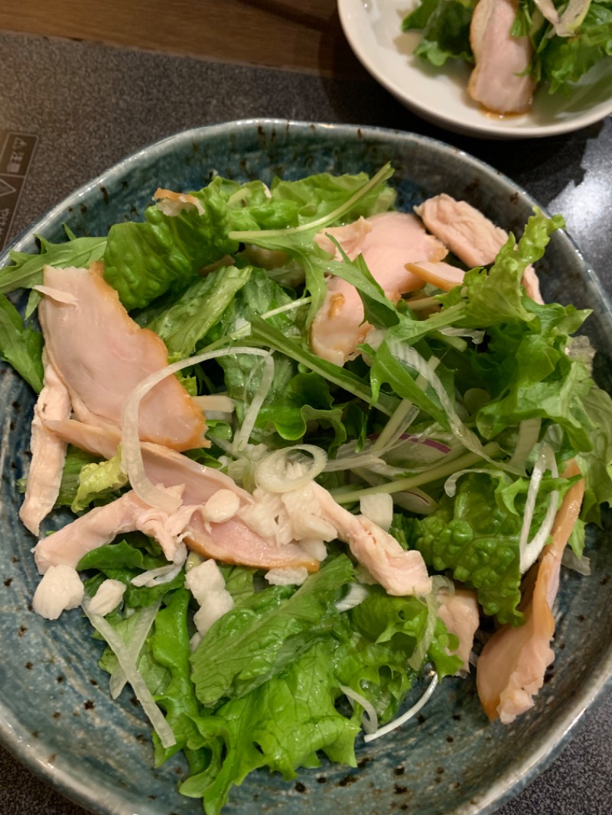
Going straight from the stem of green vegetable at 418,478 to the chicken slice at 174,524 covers 7.3 cm.
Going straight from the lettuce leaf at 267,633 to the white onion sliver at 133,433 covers 6.7 cm.
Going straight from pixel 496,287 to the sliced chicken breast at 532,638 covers 9.5 cm.
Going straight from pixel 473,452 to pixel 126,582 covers 10.7 cm.
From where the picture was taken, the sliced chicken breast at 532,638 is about 21.9 cm away.
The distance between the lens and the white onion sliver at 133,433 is 23.0 cm.
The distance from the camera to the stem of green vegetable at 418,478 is 23.9 cm.
